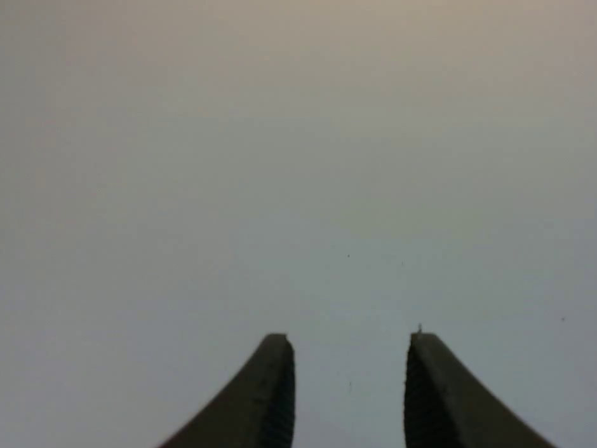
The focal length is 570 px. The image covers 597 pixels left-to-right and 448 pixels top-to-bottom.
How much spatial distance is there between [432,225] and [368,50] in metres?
0.195

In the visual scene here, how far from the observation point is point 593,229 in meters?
0.620

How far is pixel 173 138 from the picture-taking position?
57.2 centimetres

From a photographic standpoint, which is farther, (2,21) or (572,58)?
(572,58)

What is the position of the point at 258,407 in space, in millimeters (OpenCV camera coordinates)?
(-6, 27, 84)

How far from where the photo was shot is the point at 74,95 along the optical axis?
559 millimetres

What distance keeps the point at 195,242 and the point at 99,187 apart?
0.103 metres

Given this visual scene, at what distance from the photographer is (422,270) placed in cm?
60.3

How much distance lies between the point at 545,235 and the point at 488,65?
19.6cm

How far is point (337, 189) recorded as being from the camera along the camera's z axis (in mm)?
592

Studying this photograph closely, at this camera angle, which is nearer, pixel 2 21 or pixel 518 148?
pixel 2 21

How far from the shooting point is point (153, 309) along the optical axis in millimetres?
571

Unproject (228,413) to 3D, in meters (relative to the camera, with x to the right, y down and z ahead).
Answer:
(-0.010, 0.027, 0.083)

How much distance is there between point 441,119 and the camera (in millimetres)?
603

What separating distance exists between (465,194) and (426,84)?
0.123 metres

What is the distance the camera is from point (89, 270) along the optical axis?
563mm

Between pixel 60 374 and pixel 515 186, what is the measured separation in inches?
19.57

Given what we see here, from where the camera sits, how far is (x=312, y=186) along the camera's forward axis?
0.589 m

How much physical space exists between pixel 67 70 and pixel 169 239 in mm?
183

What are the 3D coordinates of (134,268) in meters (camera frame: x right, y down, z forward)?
(-0.157, 0.043, 0.568)

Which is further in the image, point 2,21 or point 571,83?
point 571,83
